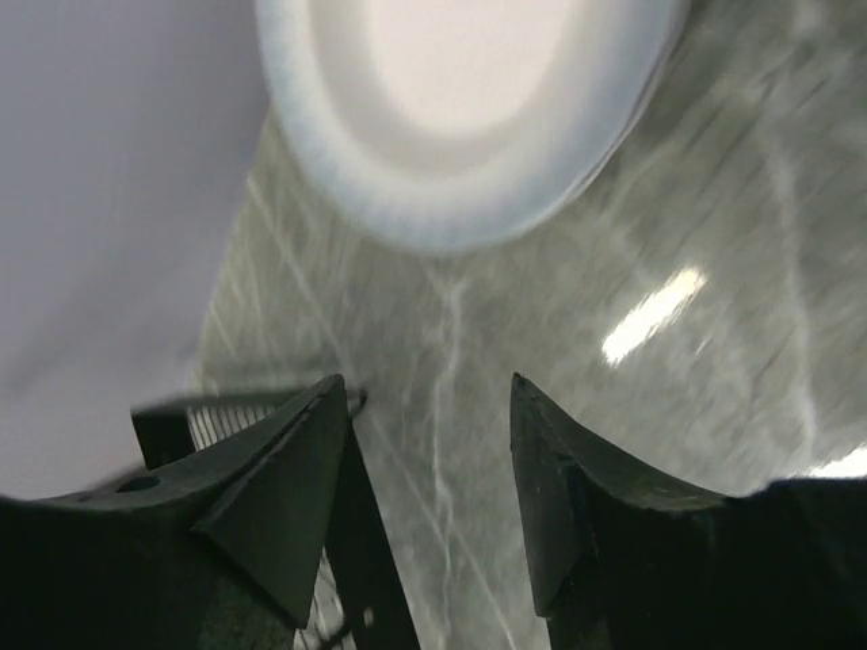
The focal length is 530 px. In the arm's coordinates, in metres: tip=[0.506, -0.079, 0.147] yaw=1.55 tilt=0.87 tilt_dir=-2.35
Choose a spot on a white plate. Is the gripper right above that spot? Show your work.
White plate: pixel (438, 179)
Spot straight below the gripper: (623, 292)
Gap right in the image: about -0.076 m
Gap up in the image: about 0.049 m
Image right, in the arm's axes = (cos(yaw), sin(yaw)) = (cos(1.55), sin(1.55)) = (0.021, 1.000)
Image up, in the arm's axes = (-sin(yaw), cos(yaw)) = (-1.000, 0.021)
Move = gap right * image right + gap up * image up = -0.076 * (0.021, 1.000) + 0.049 * (-1.000, 0.021) = (-0.051, -0.075) m
Goal = tip + move = (0.506, -0.079) + (-0.051, -0.075) = (0.455, -0.154) m
Distance to move = sqrt((-0.051)^2 + (-0.075)^2) = 0.091 m
Lined up (within 0.02 m)? 0.091 >= 0.02, so no
